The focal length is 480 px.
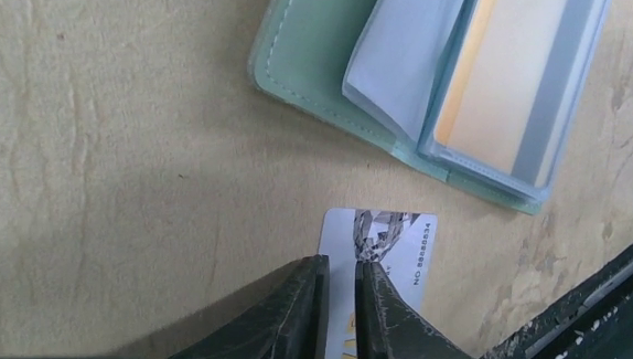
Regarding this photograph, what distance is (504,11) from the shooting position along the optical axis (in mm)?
156

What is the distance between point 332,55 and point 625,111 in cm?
22.8

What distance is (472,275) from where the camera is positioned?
0.667ft

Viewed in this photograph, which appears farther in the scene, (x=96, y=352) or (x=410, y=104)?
(x=410, y=104)

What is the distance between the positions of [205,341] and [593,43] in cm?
17.6

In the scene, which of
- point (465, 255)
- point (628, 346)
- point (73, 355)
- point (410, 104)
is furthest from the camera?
point (628, 346)

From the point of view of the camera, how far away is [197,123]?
4.93 inches

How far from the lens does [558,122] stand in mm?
172

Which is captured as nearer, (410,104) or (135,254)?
(135,254)

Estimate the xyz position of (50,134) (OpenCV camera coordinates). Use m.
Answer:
(-0.057, -0.010, 0.108)

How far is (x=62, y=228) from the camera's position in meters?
0.113

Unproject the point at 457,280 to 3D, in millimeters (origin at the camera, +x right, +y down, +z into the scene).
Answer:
(60, 43, 198)

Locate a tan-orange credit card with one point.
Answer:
(513, 55)

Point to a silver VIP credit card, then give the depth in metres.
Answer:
[404,243], 0.175 metres

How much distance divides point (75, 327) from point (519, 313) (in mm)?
200

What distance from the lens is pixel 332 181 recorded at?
0.498 feet

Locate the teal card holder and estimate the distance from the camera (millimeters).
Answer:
(322, 32), 114 millimeters

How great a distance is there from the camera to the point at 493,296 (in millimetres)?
216

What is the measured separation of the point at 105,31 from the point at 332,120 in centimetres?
5.6

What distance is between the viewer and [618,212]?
0.279 meters
